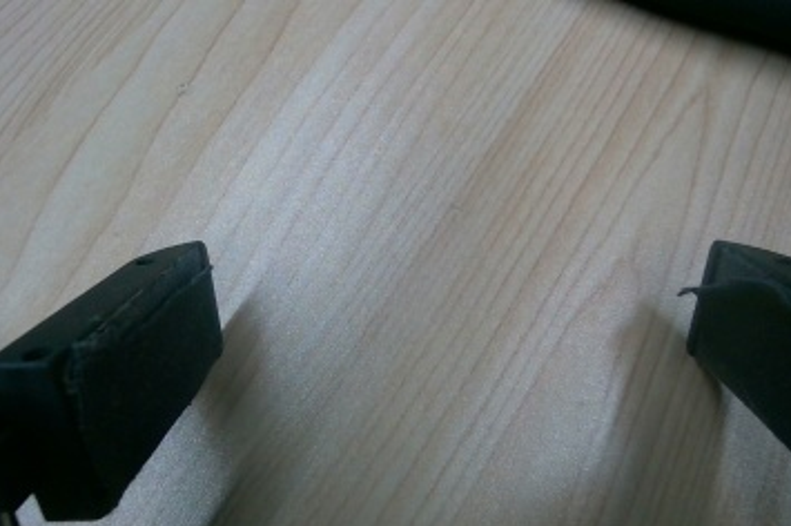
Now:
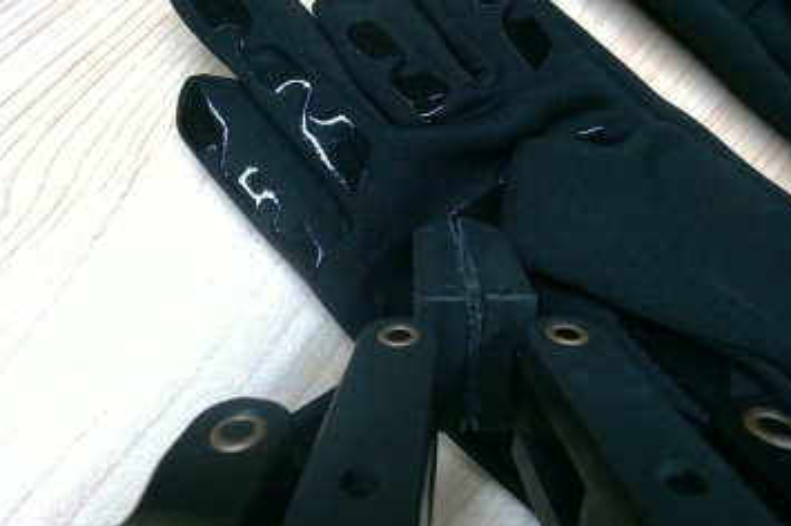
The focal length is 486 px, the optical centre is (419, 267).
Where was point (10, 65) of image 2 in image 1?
out of view
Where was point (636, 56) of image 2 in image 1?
out of view
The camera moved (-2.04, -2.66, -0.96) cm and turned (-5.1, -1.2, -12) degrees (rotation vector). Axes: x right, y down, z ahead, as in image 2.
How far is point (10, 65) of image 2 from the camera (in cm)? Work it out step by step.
In image 1: out of view, so can't triangulate
Depth: about 12.6 cm
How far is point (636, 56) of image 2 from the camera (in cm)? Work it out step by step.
In image 1: out of view, so can't triangulate
Depth: about 13.6 cm
